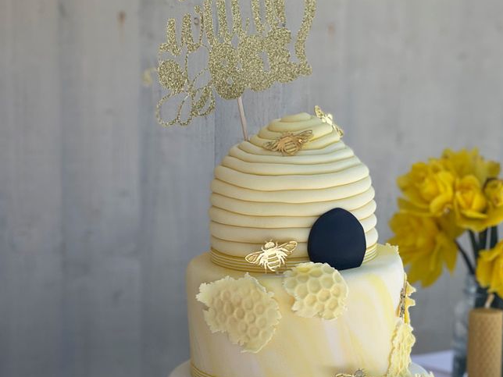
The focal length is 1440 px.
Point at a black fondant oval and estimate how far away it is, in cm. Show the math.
Location: (337, 240)
Edges: (323, 214), (351, 268)
Apparent size = sqrt((351 - 323)^2 + (268 - 214)^2) = 61 px
Physical size: about 5.5 cm
Distance from the camera = focal length * physical size / apparent size = 1440 * 5.5 / 61 = 129.8 cm
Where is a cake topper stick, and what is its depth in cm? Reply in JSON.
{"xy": [231, 31], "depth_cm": 146.9}
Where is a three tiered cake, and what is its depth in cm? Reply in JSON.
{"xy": [298, 349], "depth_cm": 129.7}
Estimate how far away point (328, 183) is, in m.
1.305
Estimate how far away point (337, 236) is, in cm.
130.3
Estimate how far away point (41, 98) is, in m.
1.931
